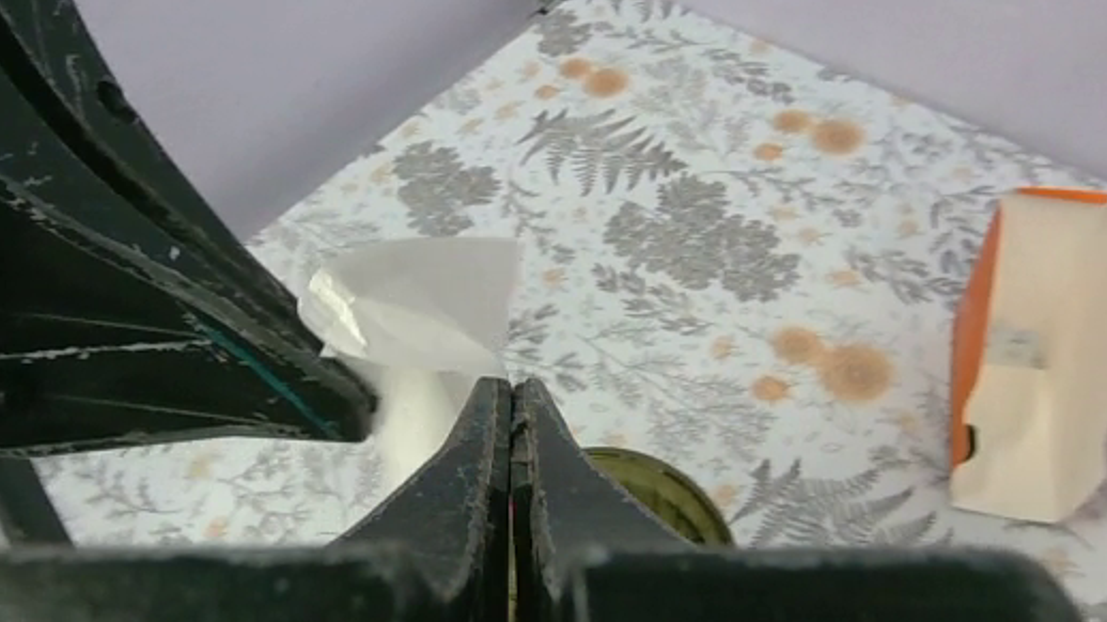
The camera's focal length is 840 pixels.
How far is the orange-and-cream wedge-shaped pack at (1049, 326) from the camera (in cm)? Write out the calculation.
Actual span ≈ 18.5 cm
Edges: (1035, 520), (1059, 190)
Apparent span = √((1059 - 1035)² + (520 - 190)²) = 331 px
Depth = focal length · actual span / apparent span = 840 · 18.5 / 331 = 46.9 cm
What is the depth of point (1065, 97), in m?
0.580
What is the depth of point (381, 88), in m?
0.853
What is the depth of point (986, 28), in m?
0.590
